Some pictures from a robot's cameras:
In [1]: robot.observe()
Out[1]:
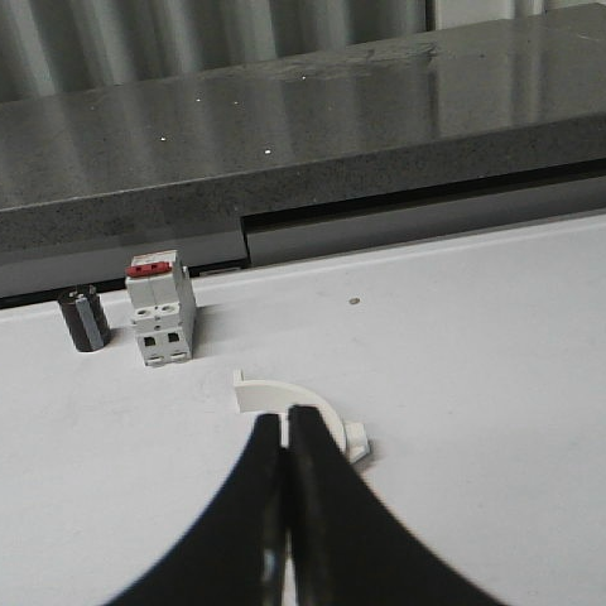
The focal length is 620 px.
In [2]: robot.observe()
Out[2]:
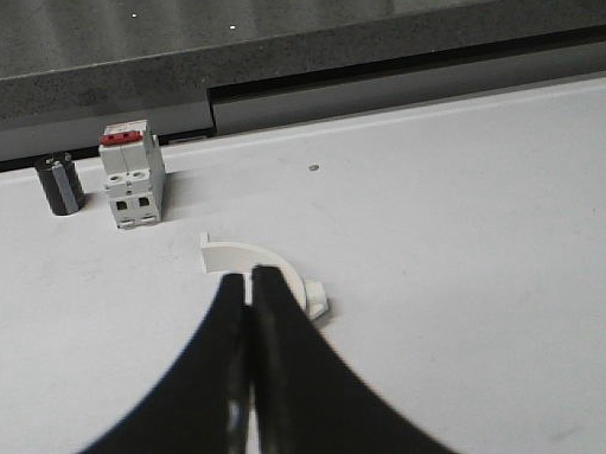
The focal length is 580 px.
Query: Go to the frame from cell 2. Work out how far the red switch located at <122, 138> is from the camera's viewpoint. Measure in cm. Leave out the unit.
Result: 45.0
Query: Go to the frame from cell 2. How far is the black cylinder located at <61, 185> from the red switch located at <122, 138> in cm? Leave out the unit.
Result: 7.6
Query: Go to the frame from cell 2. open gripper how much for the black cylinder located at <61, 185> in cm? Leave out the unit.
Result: 2.8
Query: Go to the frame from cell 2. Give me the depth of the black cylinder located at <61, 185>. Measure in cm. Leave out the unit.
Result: 48.2
